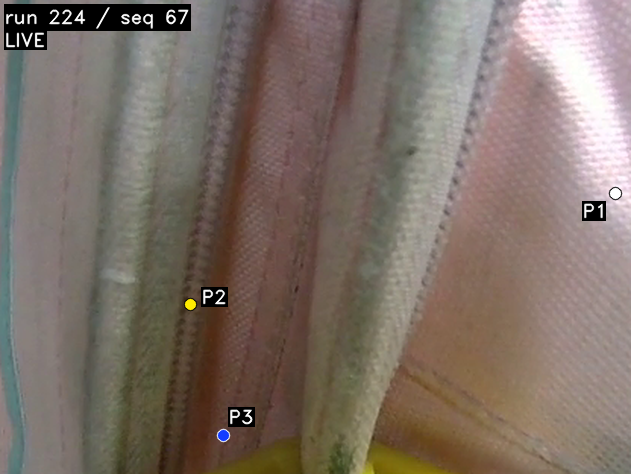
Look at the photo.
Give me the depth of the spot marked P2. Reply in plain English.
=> It's about 9.3 centimeters away.
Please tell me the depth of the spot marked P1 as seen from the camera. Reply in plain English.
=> Estimated at 6.7 centimeters.
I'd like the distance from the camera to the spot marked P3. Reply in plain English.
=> 9.7 centimeters, roughly.
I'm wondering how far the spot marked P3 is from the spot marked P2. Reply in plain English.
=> approx 2.3 centimeters
